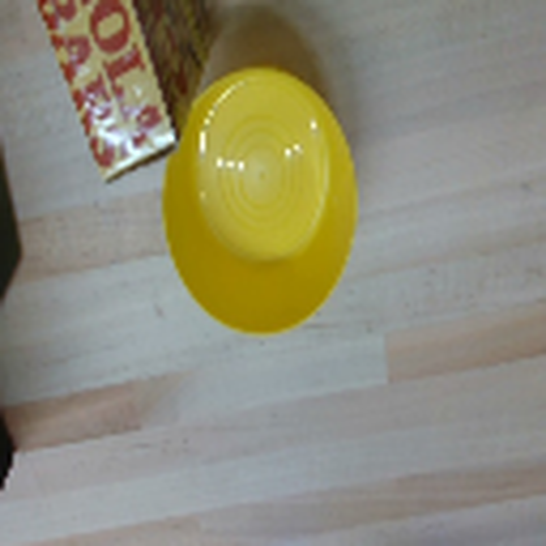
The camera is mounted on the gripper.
From the camera's point of view, is the spot at (44, 78) or the spot at (411, 394) farther away?
=> The spot at (411, 394).
Compute the depth of the spot at (61, 304) in camera coordinates.
=> 17 inches.
Estimate depth: the spot at (91, 181).
=> 16 inches.
